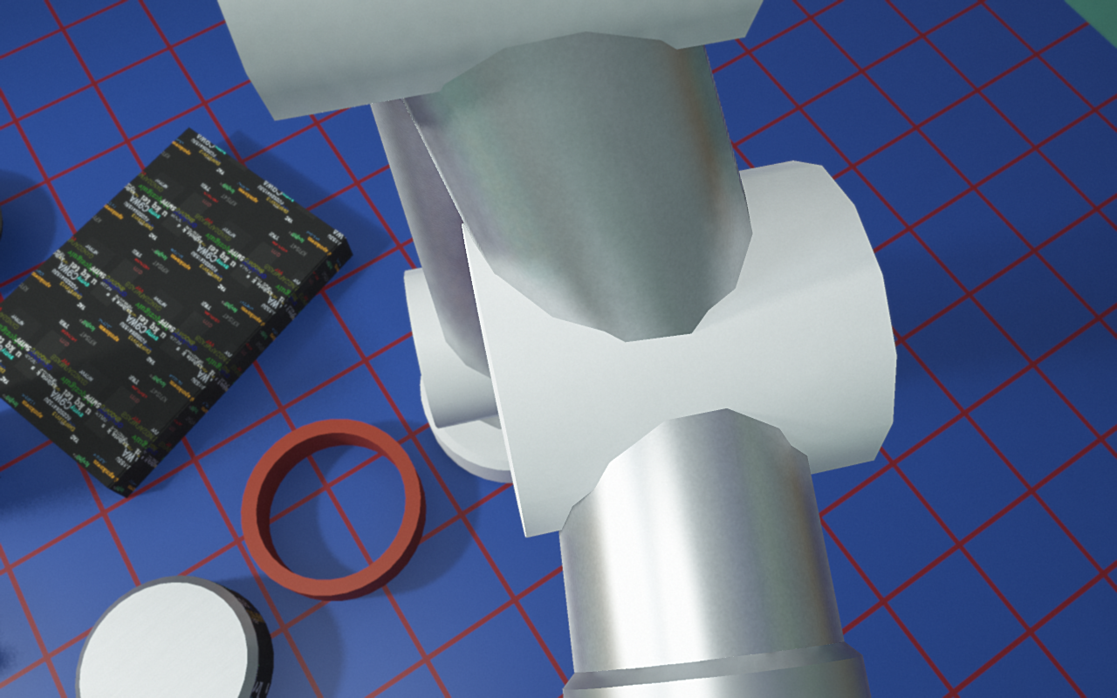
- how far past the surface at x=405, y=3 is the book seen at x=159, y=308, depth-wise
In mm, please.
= 381
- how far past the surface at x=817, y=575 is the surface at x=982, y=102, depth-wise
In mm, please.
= 411
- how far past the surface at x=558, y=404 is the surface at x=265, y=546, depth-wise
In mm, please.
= 284
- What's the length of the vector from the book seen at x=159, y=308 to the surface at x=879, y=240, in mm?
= 421
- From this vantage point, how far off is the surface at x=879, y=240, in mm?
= 556
